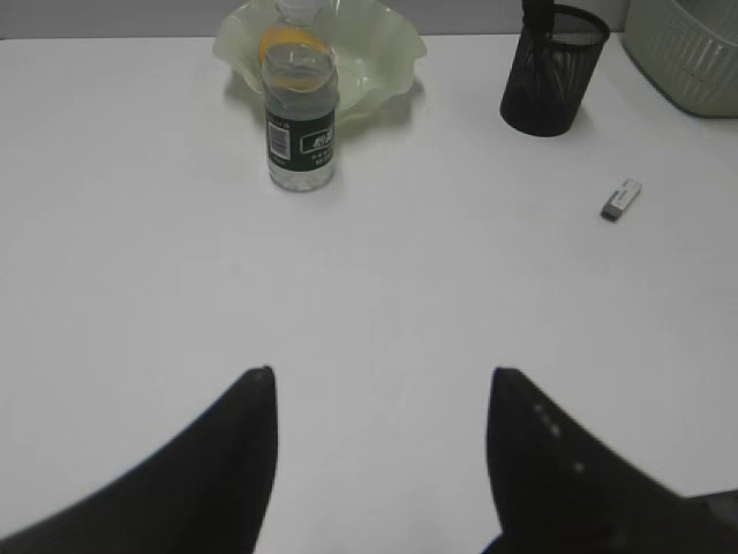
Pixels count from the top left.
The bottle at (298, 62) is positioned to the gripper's left.
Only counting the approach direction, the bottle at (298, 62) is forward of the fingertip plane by 0.360 metres.
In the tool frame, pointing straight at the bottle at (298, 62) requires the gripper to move up.
